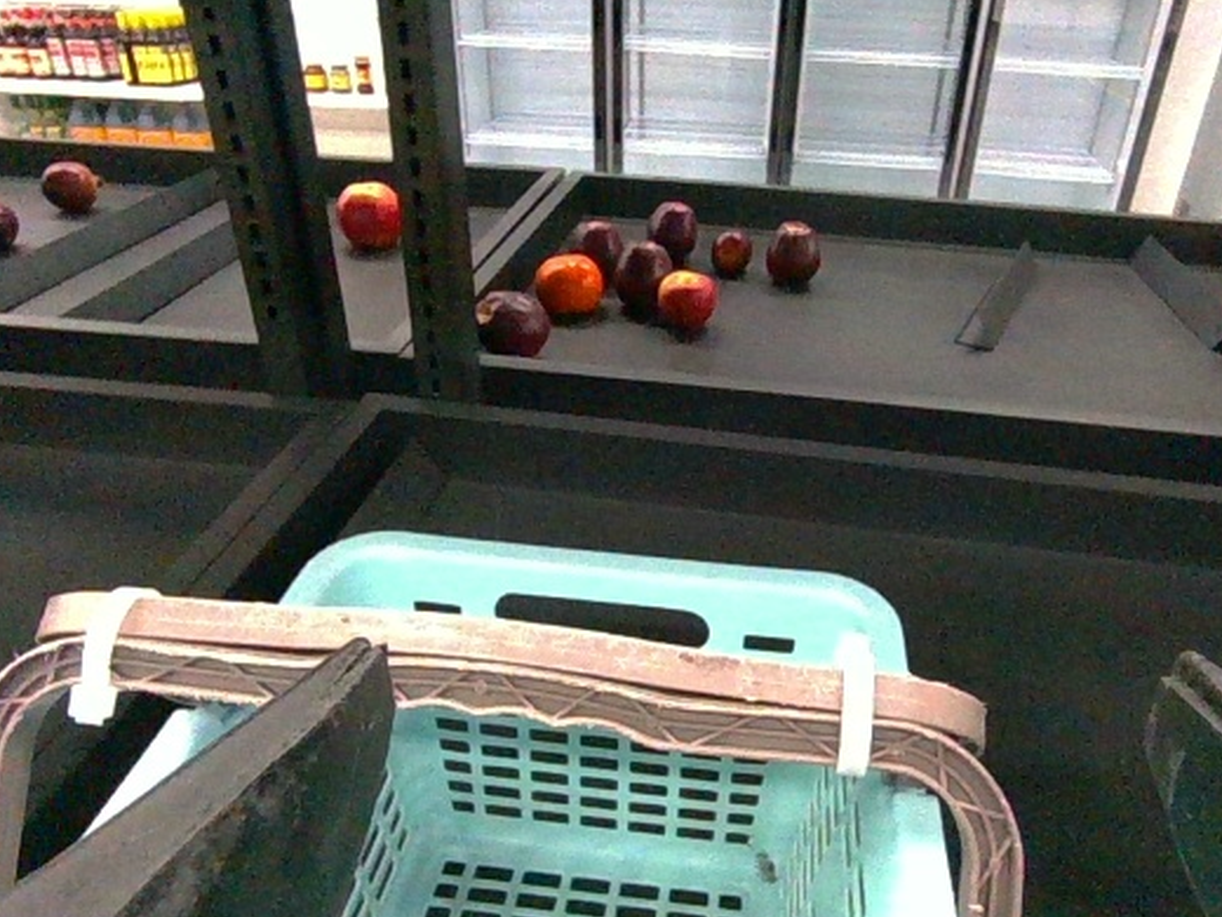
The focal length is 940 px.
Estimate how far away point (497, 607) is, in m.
0.54
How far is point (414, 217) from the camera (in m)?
0.77
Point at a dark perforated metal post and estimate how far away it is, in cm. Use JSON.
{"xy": [431, 123], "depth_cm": 72.4}
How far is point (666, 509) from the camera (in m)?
0.84
